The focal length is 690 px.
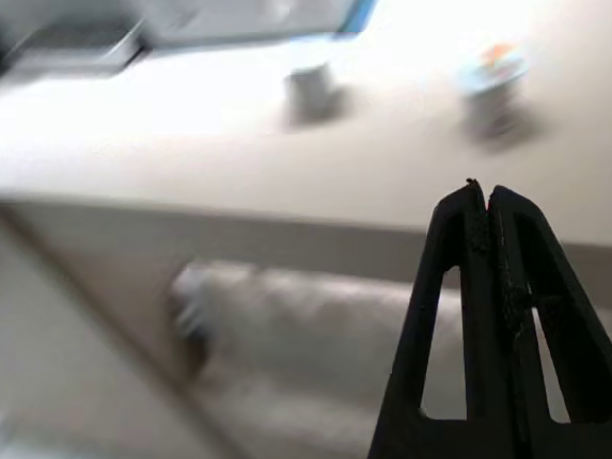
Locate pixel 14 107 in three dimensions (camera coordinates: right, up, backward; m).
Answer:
(-0.377, 0.161, -1.000)

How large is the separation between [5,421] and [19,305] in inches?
33.35

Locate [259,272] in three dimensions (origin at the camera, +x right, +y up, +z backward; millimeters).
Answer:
(-66, -65, -1070)

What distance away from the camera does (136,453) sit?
5.138 ft

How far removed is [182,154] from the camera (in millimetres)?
794

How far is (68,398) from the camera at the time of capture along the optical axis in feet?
4.614

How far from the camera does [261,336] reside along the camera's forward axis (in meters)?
1.106

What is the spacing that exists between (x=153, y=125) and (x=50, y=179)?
0.127m

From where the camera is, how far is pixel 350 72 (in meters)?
0.798

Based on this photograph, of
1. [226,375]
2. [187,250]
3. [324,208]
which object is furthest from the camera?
[226,375]

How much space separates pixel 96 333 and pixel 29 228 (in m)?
0.221

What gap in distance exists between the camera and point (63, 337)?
1.134 meters

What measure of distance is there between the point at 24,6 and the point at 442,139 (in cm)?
70.3

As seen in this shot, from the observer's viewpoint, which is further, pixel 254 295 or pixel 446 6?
pixel 254 295

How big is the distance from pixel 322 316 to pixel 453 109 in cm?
44.1

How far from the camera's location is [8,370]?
1.419m

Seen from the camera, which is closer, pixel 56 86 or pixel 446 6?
pixel 446 6

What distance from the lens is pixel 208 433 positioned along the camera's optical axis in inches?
50.46

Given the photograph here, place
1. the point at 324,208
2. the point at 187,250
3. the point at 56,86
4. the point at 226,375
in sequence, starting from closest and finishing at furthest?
the point at 324,208 → the point at 187,250 → the point at 56,86 → the point at 226,375

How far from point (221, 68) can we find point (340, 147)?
26.0cm

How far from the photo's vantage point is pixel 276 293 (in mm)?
1065

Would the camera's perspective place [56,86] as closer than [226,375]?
Yes

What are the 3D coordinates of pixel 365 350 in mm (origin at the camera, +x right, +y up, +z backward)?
(89, -177, -1015)
